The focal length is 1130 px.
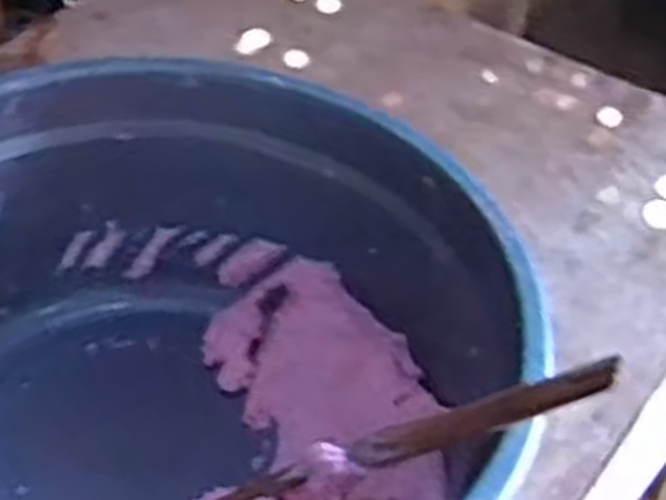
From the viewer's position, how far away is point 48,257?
0.761m

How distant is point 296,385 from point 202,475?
0.082 metres

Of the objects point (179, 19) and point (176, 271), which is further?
point (179, 19)

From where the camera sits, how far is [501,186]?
0.909 m

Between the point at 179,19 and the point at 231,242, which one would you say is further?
the point at 179,19

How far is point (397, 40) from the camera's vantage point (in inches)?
42.12

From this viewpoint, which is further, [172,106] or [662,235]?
[662,235]

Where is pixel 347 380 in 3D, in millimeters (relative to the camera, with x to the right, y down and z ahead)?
(8, 78, 673)

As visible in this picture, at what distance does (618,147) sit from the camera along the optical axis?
3.210 feet

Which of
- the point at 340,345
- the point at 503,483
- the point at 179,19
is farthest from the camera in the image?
the point at 179,19

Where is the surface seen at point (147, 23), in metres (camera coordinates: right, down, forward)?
(-0.173, -0.209, 1.059)

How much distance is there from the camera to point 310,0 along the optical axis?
1.110m

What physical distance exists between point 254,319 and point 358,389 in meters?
0.138

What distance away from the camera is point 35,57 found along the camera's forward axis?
1030 millimetres

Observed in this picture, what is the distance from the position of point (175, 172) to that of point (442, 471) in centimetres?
27.3

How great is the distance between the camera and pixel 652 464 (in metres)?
1.189

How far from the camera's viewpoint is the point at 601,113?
1.006 m

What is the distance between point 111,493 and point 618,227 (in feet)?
1.494

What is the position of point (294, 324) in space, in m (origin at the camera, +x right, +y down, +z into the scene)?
(-0.025, 0.049, 0.740)

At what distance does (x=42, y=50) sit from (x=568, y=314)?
529 millimetres

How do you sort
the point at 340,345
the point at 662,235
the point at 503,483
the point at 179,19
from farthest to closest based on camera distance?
the point at 179,19 > the point at 662,235 > the point at 340,345 > the point at 503,483

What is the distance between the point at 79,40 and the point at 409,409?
1.787 feet

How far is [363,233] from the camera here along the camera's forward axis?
2.388ft
